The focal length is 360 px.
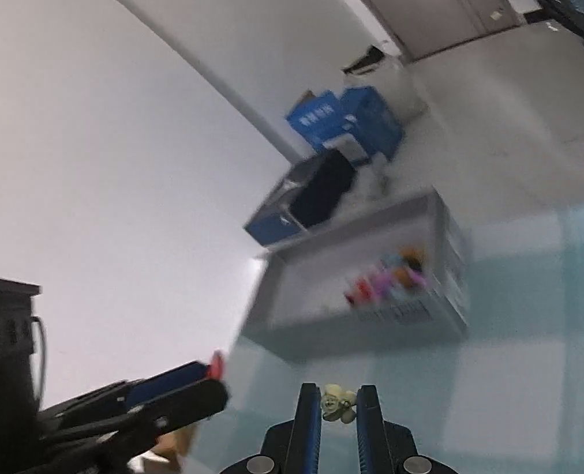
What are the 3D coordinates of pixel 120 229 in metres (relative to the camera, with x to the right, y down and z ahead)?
(-0.513, -0.040, 0.977)

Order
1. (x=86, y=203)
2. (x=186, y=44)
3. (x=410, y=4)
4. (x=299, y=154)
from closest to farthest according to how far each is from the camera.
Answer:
(x=86, y=203)
(x=186, y=44)
(x=299, y=154)
(x=410, y=4)

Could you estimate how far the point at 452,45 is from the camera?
1931mm

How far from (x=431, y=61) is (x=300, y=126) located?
3.875 ft

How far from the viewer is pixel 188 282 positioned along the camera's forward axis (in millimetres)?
1085

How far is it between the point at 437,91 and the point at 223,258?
4.218ft

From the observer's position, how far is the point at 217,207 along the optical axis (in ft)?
3.903

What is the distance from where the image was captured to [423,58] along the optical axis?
82.17 inches

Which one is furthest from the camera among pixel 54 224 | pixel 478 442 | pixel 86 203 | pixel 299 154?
pixel 299 154

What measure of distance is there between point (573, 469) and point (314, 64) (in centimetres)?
182.2

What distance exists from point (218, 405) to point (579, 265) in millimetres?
240

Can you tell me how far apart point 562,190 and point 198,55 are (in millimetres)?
1308

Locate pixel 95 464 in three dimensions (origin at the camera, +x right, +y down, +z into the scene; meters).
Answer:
(-0.083, 0.084, 0.104)

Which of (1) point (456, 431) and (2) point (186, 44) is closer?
(1) point (456, 431)

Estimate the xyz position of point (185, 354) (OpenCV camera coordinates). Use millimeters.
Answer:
(-340, 350, 1029)

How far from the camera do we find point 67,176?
2.917ft

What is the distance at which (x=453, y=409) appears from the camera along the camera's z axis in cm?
18.5

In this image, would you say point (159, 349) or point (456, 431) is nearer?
point (456, 431)

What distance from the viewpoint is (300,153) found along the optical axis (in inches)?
58.37

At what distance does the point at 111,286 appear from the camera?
0.933m

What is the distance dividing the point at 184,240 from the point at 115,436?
3.341 feet

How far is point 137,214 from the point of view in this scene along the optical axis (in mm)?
1017

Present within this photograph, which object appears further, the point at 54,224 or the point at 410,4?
the point at 410,4
